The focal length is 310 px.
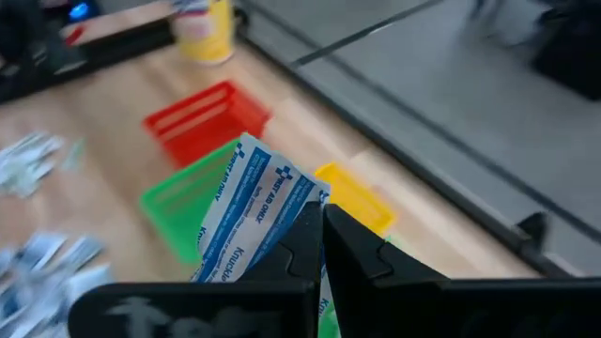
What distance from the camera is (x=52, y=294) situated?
31.9 centimetres

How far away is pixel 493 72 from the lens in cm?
223.4

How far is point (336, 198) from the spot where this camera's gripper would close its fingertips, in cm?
32.1

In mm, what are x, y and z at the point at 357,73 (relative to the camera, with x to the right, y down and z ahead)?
(395, -653, 2090)

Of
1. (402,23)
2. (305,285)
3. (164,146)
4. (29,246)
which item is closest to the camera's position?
(305,285)

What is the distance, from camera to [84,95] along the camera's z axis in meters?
0.533

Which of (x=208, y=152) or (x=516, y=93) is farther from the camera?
(x=516, y=93)

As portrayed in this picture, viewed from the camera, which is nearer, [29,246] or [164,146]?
[29,246]

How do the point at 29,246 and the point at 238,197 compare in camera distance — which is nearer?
the point at 238,197

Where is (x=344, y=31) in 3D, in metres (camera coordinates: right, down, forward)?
(0.356, -1.096, 2.428)

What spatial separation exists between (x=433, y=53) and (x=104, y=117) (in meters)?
2.393

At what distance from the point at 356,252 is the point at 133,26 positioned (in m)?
0.747

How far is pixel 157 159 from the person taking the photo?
0.463 meters

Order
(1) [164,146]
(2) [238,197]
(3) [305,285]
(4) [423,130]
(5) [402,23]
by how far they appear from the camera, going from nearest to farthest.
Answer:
(3) [305,285] → (2) [238,197] → (1) [164,146] → (4) [423,130] → (5) [402,23]

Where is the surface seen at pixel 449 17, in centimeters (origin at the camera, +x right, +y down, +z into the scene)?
(131.4, -133.3, 266.3)

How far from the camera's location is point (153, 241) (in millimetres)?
389

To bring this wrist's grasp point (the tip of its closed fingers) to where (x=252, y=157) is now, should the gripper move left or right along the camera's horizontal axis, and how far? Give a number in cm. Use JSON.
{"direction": "left", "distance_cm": 2.9}

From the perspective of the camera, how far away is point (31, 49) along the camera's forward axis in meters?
0.502

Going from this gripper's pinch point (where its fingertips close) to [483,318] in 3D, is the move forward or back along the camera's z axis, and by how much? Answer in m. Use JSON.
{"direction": "back", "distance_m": 0.073}

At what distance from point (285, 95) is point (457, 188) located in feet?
1.096

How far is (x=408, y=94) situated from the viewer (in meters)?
2.007

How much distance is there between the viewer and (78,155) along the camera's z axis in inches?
17.99

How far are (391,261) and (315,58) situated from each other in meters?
2.229

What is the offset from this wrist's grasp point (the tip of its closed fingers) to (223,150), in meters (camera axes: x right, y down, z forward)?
(-0.111, -0.044, 0.301)

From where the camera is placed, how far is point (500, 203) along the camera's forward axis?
1572mm

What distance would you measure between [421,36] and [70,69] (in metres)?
2.508

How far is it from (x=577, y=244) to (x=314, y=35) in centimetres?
207.2
